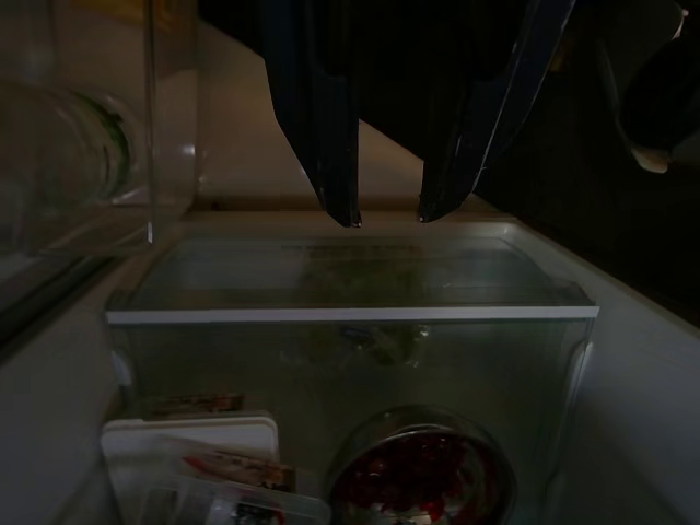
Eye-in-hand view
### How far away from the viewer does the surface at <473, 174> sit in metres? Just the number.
0.084

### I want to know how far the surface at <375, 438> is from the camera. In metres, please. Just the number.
0.379

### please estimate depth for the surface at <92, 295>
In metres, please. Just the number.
0.358

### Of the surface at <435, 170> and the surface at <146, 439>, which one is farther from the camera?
surface at <146, 439>

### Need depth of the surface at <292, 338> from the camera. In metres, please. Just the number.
0.443

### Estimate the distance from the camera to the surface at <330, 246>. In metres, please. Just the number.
0.581

